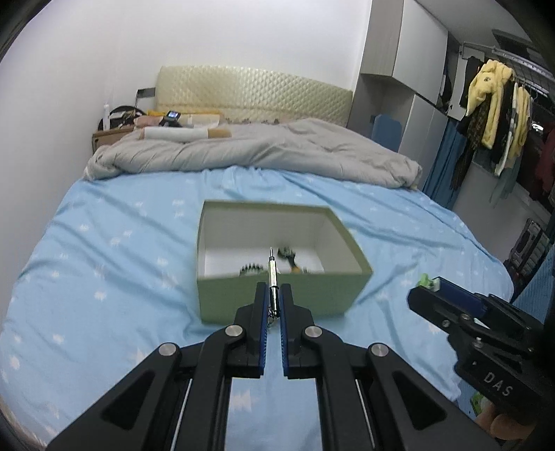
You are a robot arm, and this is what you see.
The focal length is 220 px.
Depth-wise, of point (x=255, y=275) and point (x=247, y=75), the nearer is point (x=255, y=275).
The straight-line distance between point (x=181, y=59) and point (x=247, y=75) is 589 millimetres.
The camera's distance to point (x=217, y=209) comes out to 369 millimetres.
Looking through the camera, point (x=201, y=157) is about 699 millimetres away.
Depth comparison of point (x=246, y=314) and point (x=181, y=63): the farther is point (x=181, y=63).
